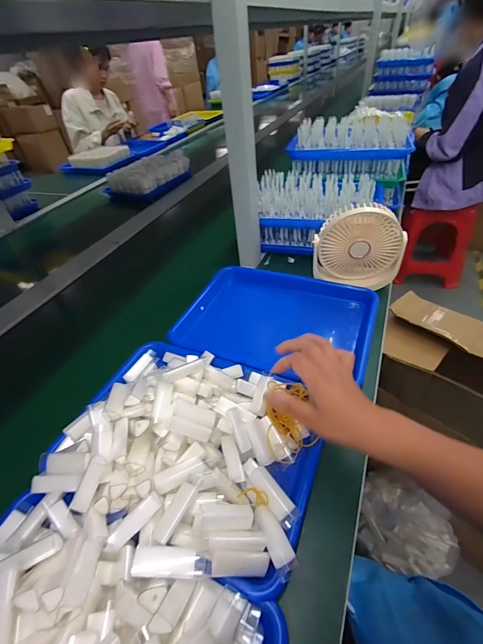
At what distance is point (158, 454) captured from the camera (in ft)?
1.205

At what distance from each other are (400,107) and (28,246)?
193.6cm

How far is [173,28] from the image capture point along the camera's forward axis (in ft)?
5.471

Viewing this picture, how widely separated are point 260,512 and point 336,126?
951mm

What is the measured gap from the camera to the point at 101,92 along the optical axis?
1.684 m

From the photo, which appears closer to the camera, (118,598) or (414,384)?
(118,598)

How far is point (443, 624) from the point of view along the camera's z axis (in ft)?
0.999

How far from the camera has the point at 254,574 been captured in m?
0.291

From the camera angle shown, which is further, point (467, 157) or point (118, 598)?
point (467, 157)

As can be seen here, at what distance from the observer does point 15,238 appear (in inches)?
42.34

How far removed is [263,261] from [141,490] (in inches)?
21.73

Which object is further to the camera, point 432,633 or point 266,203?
point 266,203

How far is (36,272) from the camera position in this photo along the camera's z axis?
3.912 feet

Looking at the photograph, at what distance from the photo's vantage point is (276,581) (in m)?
0.280

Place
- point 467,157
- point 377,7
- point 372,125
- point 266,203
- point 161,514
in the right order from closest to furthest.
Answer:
point 161,514, point 266,203, point 372,125, point 467,157, point 377,7

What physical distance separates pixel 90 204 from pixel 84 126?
2.674 ft

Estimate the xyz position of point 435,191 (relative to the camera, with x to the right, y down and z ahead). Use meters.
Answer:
(0.848, -0.569, 1.319)

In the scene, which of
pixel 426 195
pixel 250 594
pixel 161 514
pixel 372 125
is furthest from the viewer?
pixel 426 195

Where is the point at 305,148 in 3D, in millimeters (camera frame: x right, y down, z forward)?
(174, -472, 823)

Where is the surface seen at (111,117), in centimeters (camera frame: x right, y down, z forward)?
(-75.8, -119.0, 175.7)

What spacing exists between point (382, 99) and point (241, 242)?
5.178 ft

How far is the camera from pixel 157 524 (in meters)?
0.302

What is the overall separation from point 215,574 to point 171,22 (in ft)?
7.640
